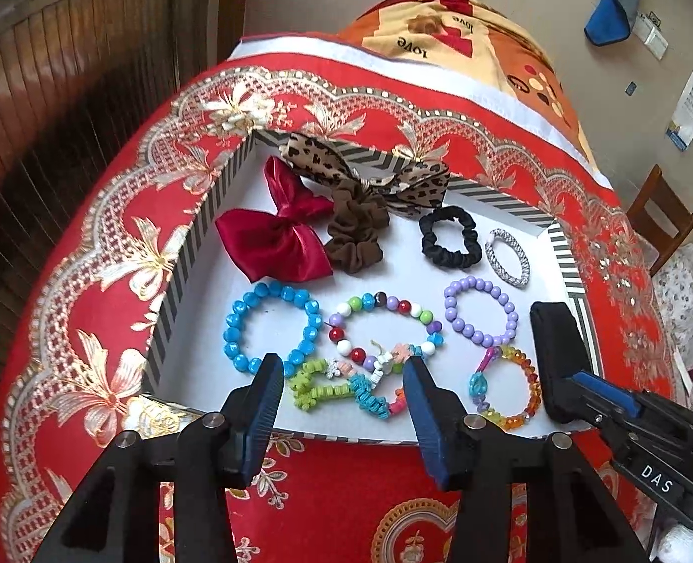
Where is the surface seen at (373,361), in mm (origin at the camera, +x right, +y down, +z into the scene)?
(16, 48, 179)

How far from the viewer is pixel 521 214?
287 millimetres

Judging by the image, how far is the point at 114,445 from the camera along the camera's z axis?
0.192 feet

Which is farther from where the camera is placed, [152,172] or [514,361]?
[152,172]

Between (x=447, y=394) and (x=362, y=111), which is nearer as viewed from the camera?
(x=447, y=394)

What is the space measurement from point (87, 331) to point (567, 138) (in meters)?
0.68

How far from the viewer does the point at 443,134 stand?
336mm

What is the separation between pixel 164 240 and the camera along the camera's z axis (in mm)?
204

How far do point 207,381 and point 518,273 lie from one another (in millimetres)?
280

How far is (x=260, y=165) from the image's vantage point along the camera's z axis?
253mm

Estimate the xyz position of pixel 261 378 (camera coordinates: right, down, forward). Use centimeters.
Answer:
(-2.9, 3.4, 10.0)

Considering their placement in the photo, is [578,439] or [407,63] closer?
[578,439]

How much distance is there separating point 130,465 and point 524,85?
2.243 feet

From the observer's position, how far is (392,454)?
6.42 inches

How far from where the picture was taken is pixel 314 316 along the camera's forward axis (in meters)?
0.19

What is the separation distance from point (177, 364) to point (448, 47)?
0.55m

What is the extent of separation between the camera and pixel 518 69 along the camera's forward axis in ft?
1.43

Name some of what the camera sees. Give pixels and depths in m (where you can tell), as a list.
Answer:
- red floral tablecloth [446,513]: 0.147 m
- leopard bow [417,187]: 0.250 m
- wooden chair [662,219]
